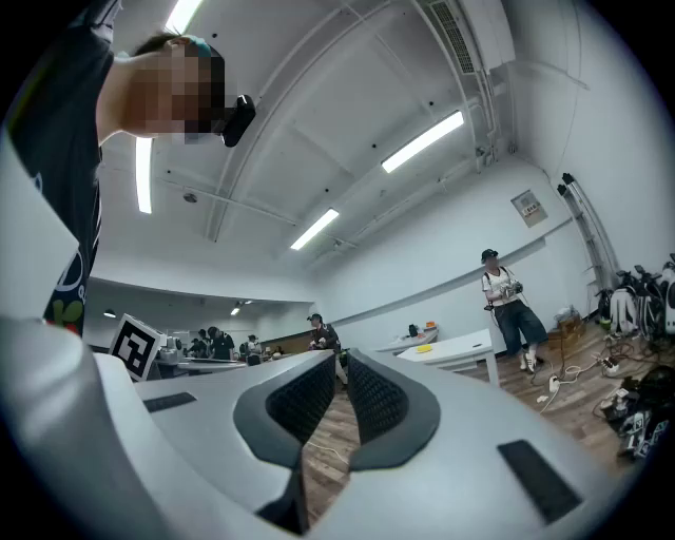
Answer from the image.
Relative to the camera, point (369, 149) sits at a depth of 2043 millimetres.
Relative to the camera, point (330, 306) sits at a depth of 4178 millimetres.
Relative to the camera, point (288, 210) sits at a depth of 2900 millimetres.
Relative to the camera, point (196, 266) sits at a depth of 2545 millimetres.
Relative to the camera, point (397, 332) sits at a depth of 2932 millimetres.
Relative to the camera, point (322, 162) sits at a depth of 2176 millimetres.
